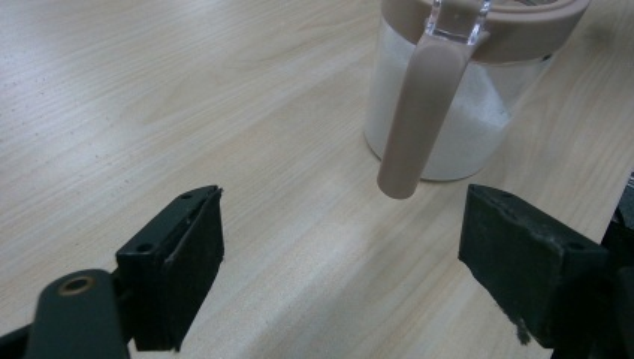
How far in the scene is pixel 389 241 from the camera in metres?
0.161

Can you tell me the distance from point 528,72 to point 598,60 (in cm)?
22.0

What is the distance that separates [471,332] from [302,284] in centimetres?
7.4

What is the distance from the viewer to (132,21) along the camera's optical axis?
30.3 cm

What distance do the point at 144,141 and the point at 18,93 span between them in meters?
0.113

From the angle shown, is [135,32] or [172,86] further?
[135,32]

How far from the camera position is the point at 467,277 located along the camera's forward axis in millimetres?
150

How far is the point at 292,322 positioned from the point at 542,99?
0.239 m

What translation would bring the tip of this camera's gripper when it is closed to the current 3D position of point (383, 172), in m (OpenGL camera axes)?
(0.020, 0.011, -0.029)

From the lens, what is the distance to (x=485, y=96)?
14.0 cm

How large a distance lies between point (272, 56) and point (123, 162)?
0.471 ft

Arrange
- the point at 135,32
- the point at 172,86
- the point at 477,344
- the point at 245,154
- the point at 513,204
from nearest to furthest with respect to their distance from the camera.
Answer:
the point at 513,204
the point at 477,344
the point at 245,154
the point at 172,86
the point at 135,32

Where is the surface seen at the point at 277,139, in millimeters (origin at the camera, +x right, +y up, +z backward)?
(-25, 25, -206)

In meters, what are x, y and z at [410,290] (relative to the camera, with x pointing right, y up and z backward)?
(0.042, -0.050, -0.146)

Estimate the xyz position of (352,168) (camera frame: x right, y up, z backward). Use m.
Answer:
(0.021, 0.007, -0.192)

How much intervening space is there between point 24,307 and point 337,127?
0.586 feet

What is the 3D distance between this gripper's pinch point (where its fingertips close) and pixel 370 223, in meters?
0.059

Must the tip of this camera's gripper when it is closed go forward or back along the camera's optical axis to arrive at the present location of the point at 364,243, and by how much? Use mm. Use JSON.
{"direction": "forward", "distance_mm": 47}

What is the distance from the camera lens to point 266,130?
21.0cm

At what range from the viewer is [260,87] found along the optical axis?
0.789 ft

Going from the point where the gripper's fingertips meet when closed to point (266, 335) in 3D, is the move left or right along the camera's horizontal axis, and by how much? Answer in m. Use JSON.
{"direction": "left", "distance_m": 0.030}

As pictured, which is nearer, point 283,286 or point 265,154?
point 283,286

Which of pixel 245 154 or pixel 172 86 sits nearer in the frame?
pixel 245 154

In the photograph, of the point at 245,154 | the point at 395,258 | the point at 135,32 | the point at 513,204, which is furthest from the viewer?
the point at 135,32

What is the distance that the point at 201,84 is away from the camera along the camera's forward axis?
0.792 feet

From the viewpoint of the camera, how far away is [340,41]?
0.946 feet

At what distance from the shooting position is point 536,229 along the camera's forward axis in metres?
0.071
